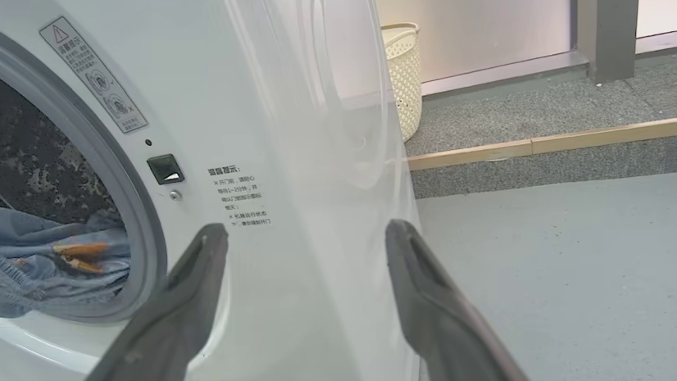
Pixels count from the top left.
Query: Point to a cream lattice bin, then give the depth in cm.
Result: column 402, row 71, 88.4 centimetres
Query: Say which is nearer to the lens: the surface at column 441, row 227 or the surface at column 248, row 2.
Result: surface at column 248, row 2
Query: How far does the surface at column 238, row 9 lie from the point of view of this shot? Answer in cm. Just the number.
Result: 20.7
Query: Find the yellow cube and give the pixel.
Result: yellow cube not visible
